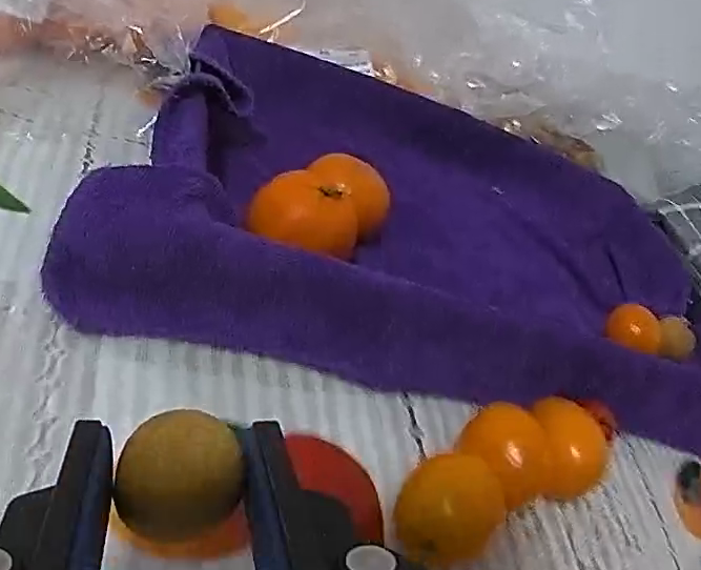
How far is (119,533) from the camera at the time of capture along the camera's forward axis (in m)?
0.144

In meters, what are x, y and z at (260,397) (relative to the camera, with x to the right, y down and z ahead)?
(-0.028, 0.036, 0.202)

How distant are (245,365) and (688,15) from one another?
583 millimetres

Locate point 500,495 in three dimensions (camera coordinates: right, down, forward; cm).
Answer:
(4.7, 6.1, 18.1)

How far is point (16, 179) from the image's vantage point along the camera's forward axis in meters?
0.226

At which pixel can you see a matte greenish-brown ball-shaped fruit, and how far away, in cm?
(179, 473), 10.2 cm

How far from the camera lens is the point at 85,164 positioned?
253mm

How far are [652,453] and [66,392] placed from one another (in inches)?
10.21

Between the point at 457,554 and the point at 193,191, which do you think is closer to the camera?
the point at 457,554

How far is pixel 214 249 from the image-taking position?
190 mm

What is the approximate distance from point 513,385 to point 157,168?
154mm

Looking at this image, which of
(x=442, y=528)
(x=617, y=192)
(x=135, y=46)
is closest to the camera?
(x=442, y=528)

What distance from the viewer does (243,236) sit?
0.639 ft

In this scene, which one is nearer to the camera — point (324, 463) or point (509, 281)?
point (324, 463)

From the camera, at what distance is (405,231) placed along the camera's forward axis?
31.8 cm

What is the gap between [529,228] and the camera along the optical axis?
1.274ft

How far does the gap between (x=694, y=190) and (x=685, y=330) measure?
0.251m

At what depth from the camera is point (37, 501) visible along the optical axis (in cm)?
8.4
